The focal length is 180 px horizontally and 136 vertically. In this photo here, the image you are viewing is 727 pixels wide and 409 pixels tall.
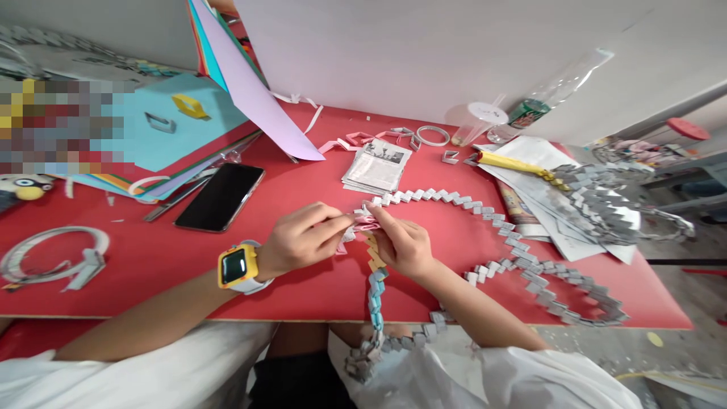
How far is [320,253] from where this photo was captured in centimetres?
18.4

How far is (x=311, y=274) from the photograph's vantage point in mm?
263

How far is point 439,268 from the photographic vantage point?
22.1cm

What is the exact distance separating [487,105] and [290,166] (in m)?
0.453

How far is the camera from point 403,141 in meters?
0.436

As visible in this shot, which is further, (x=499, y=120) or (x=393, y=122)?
(x=393, y=122)

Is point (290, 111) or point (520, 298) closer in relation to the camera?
point (520, 298)

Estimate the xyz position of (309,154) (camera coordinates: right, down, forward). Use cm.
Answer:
(-11.8, -14.0, 36.3)

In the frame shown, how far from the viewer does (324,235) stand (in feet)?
0.532

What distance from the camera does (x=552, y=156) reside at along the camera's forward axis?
481 mm

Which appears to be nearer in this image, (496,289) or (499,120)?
(496,289)

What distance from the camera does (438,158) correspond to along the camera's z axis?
43.0 centimetres

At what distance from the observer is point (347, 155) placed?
1.291ft

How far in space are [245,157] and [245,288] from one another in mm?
299

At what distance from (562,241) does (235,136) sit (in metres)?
0.710

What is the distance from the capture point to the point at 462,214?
1.207 feet

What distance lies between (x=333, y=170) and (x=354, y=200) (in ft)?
0.327

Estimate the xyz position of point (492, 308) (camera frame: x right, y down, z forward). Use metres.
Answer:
(0.159, 0.173, 0.226)

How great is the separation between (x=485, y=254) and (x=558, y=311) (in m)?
0.130

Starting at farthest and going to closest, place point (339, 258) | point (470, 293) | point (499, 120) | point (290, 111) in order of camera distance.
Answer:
point (290, 111)
point (499, 120)
point (339, 258)
point (470, 293)

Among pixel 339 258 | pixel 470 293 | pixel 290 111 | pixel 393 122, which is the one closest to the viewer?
pixel 470 293

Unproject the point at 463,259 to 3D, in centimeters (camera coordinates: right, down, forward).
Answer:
(17.3, 12.7, 31.9)

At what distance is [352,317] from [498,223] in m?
0.327
